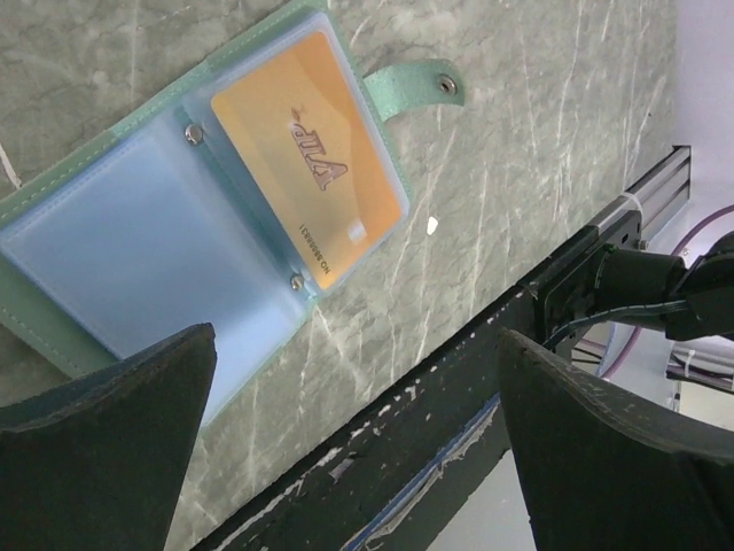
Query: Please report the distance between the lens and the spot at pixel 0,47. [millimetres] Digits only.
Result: 134
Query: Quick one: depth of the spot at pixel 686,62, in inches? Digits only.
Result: 22
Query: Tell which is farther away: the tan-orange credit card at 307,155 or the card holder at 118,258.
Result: tan-orange credit card
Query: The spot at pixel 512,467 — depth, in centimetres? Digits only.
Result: 38
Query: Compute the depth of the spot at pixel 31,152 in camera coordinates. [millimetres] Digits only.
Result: 142
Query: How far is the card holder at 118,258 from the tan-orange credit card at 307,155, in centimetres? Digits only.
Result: 8
